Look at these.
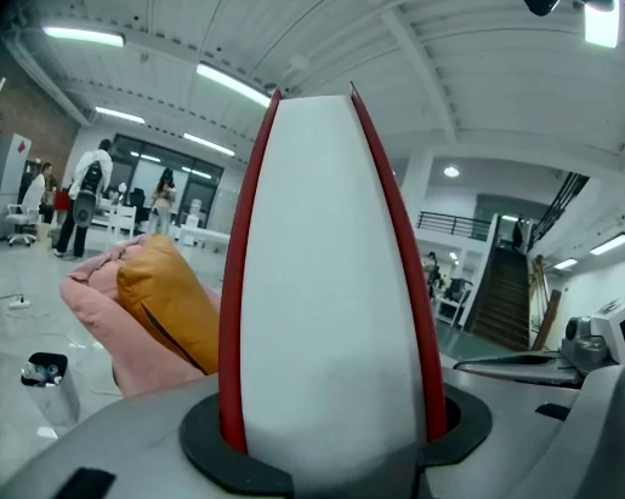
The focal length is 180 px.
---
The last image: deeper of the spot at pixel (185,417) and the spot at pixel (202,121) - The spot at pixel (202,121)
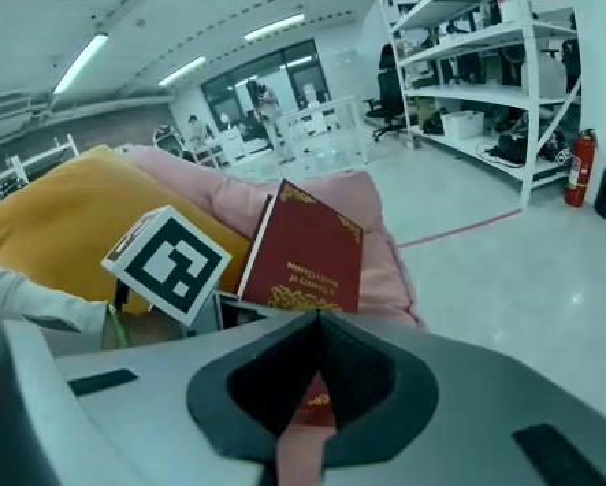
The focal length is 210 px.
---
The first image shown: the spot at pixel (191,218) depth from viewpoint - 3.8 m
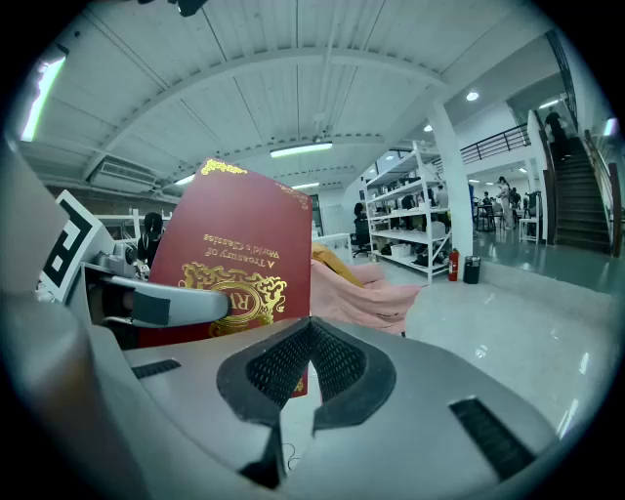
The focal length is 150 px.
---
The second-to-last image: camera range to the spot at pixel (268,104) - 2.3 m
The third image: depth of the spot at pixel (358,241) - 3.4 m
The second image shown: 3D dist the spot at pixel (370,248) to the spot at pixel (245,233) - 0.3 m
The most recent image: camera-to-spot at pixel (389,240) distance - 2.6 m
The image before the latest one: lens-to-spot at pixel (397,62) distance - 1.5 m
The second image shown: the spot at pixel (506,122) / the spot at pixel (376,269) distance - 1.7 m
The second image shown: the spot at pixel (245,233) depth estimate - 0.5 m
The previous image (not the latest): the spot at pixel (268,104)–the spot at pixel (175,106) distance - 2.8 m
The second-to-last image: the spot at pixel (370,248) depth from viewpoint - 0.4 m
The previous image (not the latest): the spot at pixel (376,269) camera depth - 0.4 m
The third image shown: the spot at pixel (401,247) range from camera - 2.2 m
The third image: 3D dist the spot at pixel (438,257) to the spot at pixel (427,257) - 0.2 m
